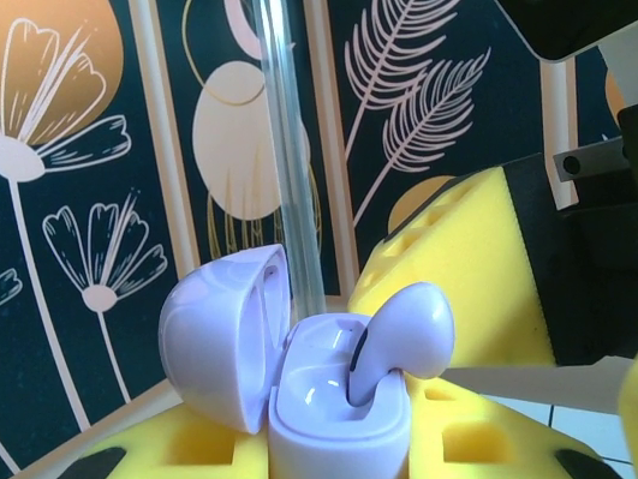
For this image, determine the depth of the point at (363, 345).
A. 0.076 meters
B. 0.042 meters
A. 0.076 meters
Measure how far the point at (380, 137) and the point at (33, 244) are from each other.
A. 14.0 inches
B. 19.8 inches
B. 19.8 inches
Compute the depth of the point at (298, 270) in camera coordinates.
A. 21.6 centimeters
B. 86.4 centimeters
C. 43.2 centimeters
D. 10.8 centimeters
B. 86.4 centimeters
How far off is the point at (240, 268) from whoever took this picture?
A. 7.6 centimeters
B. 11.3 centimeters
A. 7.6 centimeters
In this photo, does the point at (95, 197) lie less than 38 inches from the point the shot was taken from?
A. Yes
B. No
A. Yes
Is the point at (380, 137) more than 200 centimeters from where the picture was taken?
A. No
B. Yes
A. No
